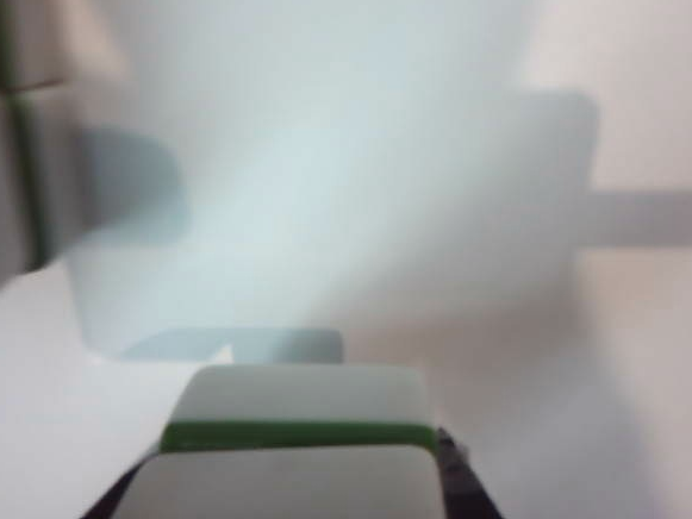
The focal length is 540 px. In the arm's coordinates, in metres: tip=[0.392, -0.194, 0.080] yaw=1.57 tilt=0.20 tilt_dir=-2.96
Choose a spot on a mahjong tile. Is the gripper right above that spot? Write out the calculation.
Mahjong tile: pixel (295, 466)
Where the gripper would land: (328, 336)
Gap right in the picture ≈ 0.001 m
Gap up in the picture ≈ 0.011 m (measured parallel to the ground, though from here the point appears below the landing spot)
Picture right, in the arm's axes = (cos(yaw), sin(yaw)) = (cos(1.57), sin(1.57)) = (0.001, 1.000)
Picture up, in the arm's axes = (-sin(yaw), cos(yaw)) = (-1.000, 0.001)
Move = gap right * picture right + gap up * picture up = 0.001 * (0.001, 1.000) + 0.011 * (-1.000, 0.001) = (-0.011, 0.001) m
New position = tip + move = (0.392, -0.194) + (-0.011, 0.001) = (0.381, -0.193) m
Length of the move = sqrt((-0.011)^2 + 0.001^2) = 0.011 m
Lined up (within 0.02 m)? 0.011 < 0.02, so yes
